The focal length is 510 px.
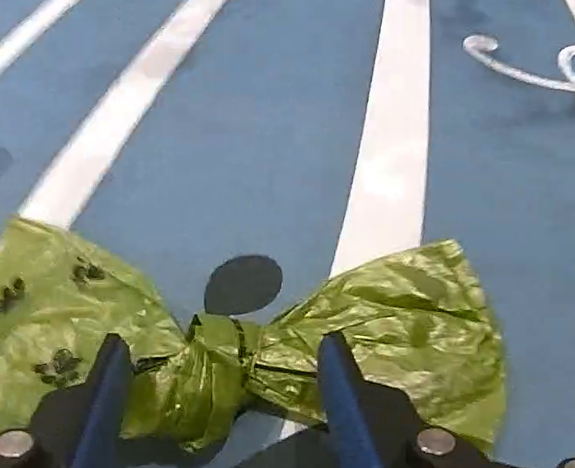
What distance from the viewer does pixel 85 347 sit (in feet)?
0.472

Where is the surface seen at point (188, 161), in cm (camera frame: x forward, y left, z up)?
(20.5, 4.1, 3.0)

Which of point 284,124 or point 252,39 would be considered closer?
point 284,124

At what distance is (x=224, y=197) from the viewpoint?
19.0 centimetres

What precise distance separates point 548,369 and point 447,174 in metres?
0.085

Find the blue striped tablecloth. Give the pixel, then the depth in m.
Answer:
(516, 213), 0.176 m

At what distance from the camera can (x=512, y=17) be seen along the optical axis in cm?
27.0

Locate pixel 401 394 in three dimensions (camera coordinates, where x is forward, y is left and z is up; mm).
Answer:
(95, -23, -31)

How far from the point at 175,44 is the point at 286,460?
0.753 ft

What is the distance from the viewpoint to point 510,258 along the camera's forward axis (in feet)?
0.538

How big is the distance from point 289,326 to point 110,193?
0.098 metres

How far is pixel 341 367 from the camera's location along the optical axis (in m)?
0.105

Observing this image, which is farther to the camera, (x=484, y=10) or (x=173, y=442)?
(x=484, y=10)

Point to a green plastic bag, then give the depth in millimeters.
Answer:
(219,354), 129 millimeters

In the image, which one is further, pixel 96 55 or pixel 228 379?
pixel 96 55

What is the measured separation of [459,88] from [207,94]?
0.396ft

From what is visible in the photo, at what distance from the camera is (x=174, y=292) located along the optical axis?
0.165 meters

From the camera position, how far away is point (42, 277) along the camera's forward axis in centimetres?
16.3

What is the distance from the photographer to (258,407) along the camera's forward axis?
0.453 ft
